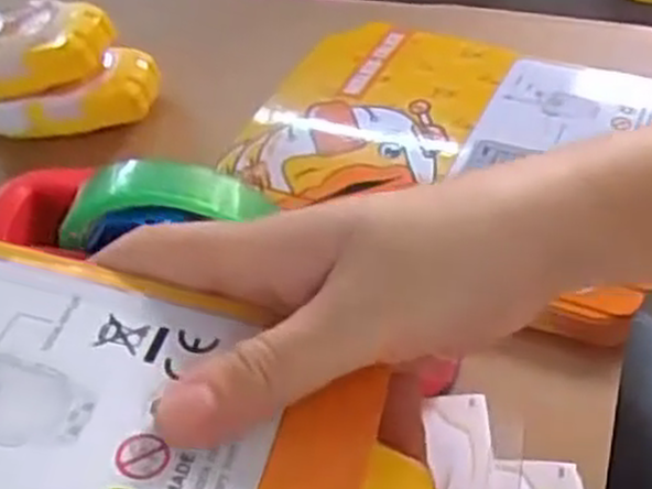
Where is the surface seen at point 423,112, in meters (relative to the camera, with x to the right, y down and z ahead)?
(0.061, -0.080, 0.522)

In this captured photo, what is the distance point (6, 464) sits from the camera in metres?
0.221

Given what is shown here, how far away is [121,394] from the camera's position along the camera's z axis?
0.238 m

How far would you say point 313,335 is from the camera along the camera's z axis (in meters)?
0.227

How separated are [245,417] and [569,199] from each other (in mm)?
106

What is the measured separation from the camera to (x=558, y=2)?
4.620 ft

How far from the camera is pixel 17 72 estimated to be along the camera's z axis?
1.818 feet

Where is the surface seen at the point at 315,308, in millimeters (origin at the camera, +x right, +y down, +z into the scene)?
(-1, 16, 230)

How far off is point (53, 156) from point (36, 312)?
366 millimetres

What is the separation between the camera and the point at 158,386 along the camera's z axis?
24.0 cm

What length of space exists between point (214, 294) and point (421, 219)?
0.217 feet

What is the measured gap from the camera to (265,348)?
22.8 cm

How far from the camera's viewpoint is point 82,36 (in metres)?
0.544

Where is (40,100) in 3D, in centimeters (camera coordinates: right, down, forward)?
(-17.1, -9.1, 58.0)

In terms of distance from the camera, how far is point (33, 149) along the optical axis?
23.45 inches
